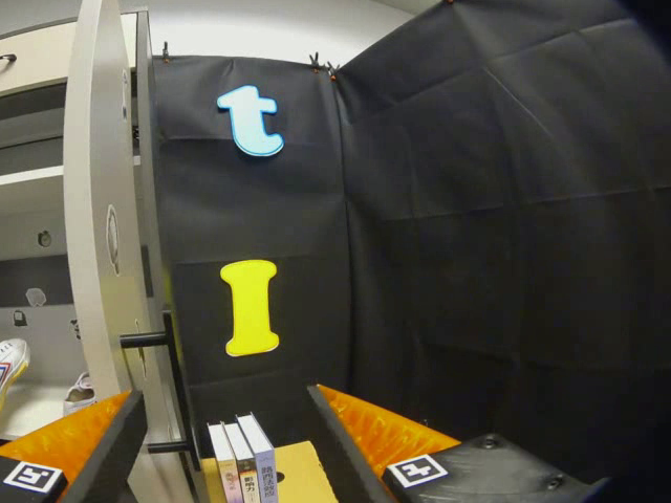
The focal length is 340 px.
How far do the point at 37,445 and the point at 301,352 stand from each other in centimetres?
102.6

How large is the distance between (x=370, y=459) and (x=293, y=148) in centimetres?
108.8

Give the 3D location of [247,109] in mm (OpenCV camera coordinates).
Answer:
(-256, -527, 981)

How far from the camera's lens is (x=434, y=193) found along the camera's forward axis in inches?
34.69

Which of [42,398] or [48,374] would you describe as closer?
[42,398]

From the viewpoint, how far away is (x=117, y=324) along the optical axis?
16.0 cm

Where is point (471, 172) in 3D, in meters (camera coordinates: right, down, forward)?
(0.356, -0.212, 0.784)

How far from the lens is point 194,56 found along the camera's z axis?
91.4cm

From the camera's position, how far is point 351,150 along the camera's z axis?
1.135 metres

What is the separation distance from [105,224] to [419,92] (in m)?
0.950

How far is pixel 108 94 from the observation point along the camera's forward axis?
0.182 metres

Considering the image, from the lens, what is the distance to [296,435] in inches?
40.49

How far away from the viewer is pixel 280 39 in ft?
3.756

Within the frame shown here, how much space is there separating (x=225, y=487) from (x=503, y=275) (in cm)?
75.9

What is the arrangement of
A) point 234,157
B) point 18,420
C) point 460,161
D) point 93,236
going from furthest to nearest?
point 234,157 → point 460,161 → point 18,420 → point 93,236

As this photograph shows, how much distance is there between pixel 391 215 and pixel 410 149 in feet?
0.749

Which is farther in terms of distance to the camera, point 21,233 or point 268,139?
point 268,139

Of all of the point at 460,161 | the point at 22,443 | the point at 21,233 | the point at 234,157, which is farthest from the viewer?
the point at 234,157

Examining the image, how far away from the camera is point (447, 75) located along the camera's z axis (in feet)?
2.551

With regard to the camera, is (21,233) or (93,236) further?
(21,233)

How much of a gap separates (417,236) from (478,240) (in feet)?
0.650

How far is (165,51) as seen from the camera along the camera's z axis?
85.8 cm

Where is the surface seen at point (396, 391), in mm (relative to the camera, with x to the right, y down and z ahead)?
(224, 486, 975)
